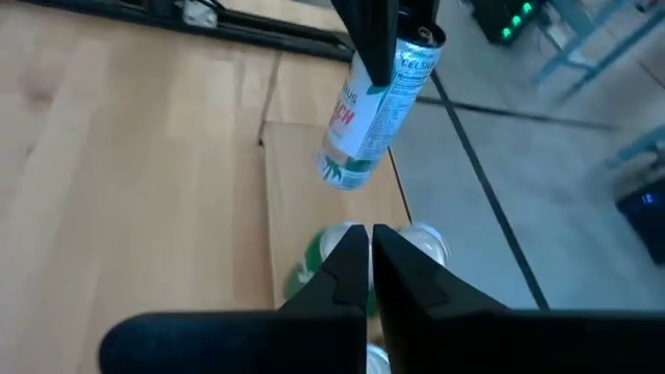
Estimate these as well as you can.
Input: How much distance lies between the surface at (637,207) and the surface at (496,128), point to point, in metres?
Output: It comes to 1.003 m.
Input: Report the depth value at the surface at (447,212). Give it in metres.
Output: It's about 1.688 m away.
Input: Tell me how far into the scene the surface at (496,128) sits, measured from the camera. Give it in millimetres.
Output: I'd estimate 2304 mm.
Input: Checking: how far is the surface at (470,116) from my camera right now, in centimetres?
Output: It's 227.3 cm away.
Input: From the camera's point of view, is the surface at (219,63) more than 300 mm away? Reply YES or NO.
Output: YES
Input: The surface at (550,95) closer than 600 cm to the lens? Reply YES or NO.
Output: YES
